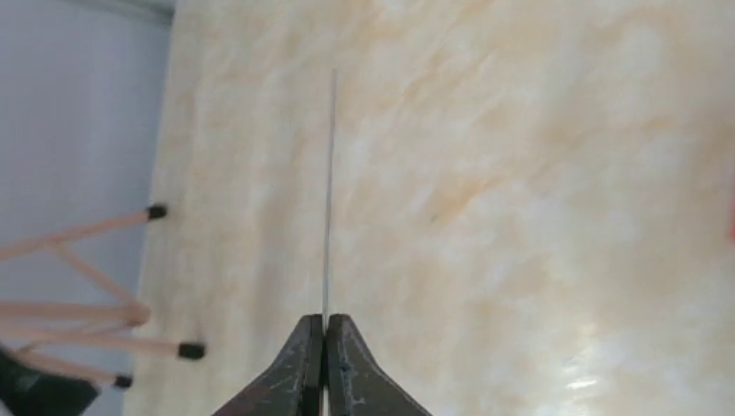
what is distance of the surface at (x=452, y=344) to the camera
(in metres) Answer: roughly 0.391 metres
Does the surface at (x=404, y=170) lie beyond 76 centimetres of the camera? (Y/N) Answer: N
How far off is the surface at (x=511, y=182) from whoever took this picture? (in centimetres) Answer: roughly 37.2 centimetres
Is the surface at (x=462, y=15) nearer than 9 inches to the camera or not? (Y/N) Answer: N
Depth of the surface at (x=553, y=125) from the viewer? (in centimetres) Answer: roughly 35.5 centimetres
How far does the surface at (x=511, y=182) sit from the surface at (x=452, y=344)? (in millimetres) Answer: roughly 108 millimetres
